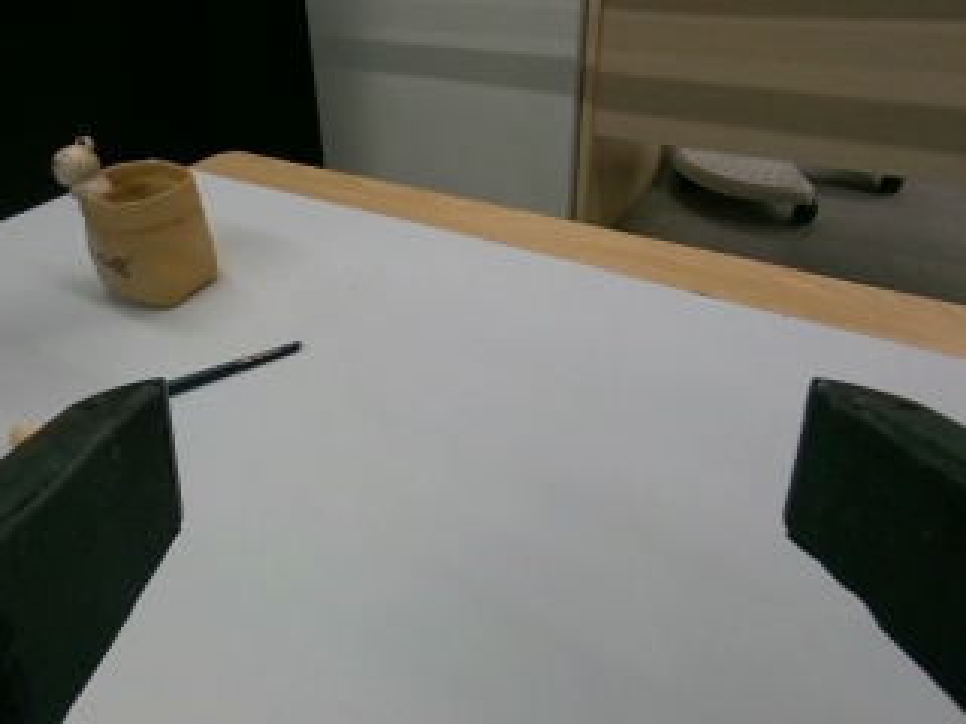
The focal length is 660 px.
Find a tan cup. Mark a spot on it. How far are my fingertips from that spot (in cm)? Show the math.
Where the fingertips would meet: at (473, 399), depth ≈ 11.2 cm
Tan cup: at (149, 236), depth ≈ 40.9 cm
Forward = object depth − fingertip depth = 40.9 − 11.2 = 29.7 cm
Right of the fingertips ≈ -17.9 cm
Down from the fingertips ≈ -8.4 cm
Total distance = √(forward² + right² + down²) = √(29.7² + (-17.9)² + (-8.4)²) = 35.7 cm
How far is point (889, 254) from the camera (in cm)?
155.5
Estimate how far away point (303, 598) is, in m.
0.254
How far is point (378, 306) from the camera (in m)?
0.421
